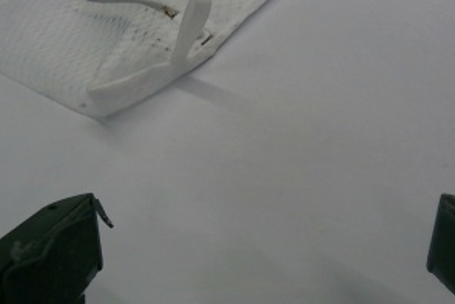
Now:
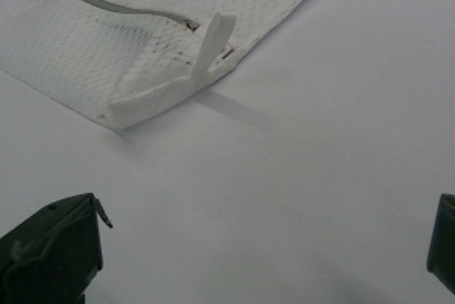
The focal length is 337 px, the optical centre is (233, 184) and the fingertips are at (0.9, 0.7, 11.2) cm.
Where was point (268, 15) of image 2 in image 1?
[246, 1]
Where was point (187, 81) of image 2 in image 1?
[166, 67]
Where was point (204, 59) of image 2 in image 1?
[182, 45]
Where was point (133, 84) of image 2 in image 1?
[112, 71]
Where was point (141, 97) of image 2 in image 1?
[120, 84]
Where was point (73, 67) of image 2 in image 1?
[52, 57]
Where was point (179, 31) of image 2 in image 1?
[158, 19]
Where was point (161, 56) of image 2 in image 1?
[139, 43]
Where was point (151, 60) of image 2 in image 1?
[130, 48]
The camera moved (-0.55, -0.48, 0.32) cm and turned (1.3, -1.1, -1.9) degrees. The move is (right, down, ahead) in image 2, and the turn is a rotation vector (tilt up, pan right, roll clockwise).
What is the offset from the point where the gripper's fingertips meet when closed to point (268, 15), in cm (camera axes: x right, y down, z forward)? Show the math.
In image 1: (246, 1)
Lens distortion: small, but the parallax is too slight for a reliable depth
Depth: about 21.7 cm
Right of the camera = (x - centre x) * depth / focal length = (268 - 233) * 21.7 / 337 = 2.3 cm
Down from the camera = (y - centre y) * depth / focal length = (15 - 184) * 21.7 / 337 = -10.9 cm
From the fingertips = (right, down, depth) - fingertips = (2.3, -10.9, 21.7) - (0.9, 0.7, 11.2) = (1.4, -11.6, 10.5) cm
Would closing now pinch that exact spot? no
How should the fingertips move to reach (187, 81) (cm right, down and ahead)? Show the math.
In image 1: (166, 67)
Lens distortion: small
With the camera's turn undone = (166, 67) rotated by (-1.3, 1.1, 1.9) degrees = (177, 74)
Disparity in x = 177 - 187 = -10 px
Pixels from centre = 177 - 233 = -56 px
Depth = (focal length * move right - pixels from centre * move ahead) / disparity = (337 * (-0.55) - (-56) * 0.32) / (-10) = (-185.35 - (-17.92)) / (-10) = -167.43 / (-10) = 16.7 cm
Right of the camera = (x - centre x) * depth / focal length = (187 - 233) * 16.7 / 337 = -2.3 cm
Down from the camera = (y - centre y) * depth / focal length = (81 - 184) * 16.7 / 337 = -5.1 cm
From the fingertips = (right, down, depth) - fingertips = (-2.3, -5.1, 16.7) - (0.9, 0.7, 11.2) = (-3.2, -5.8, 5.5) cm
Would closing now pinch that exact spot? no
